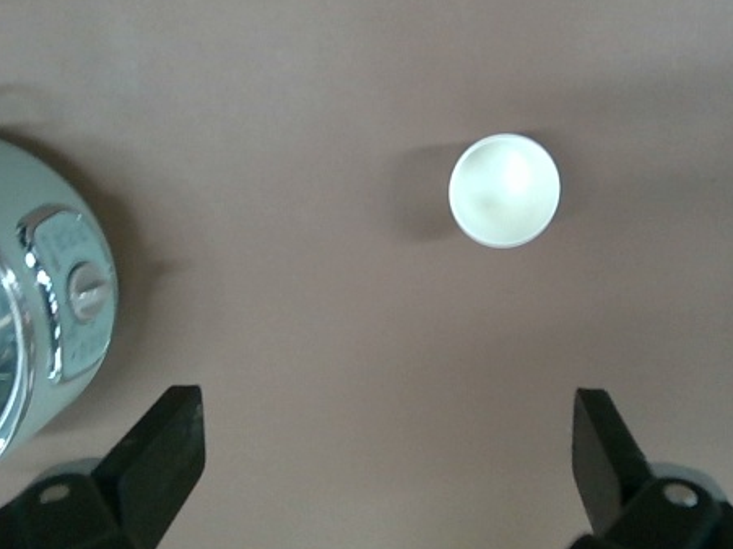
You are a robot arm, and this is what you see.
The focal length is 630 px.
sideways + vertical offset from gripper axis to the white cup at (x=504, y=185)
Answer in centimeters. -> In the end effector's frame, pointing the fingers straight at the white cup at (x=504, y=185) calls for a shift of 6.9 centimeters to the right and 3.2 centimeters up.
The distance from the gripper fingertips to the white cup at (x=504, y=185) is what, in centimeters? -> The white cup at (x=504, y=185) is located 33.8 centimeters from the end effector's fingertips.
